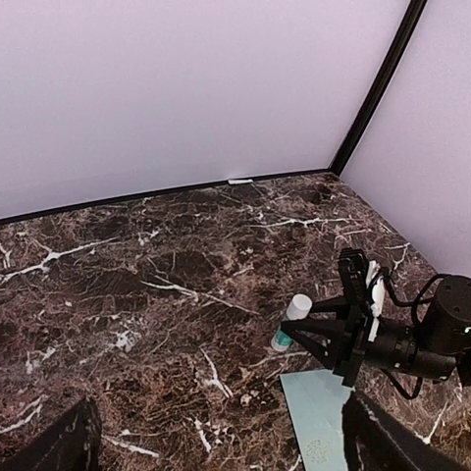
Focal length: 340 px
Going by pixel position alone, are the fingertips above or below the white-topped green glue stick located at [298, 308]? below
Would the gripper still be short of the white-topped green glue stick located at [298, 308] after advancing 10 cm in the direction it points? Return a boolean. true
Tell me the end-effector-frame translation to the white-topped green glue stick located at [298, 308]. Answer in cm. 8.9 to the right; 13.4 down; 23.9 forward
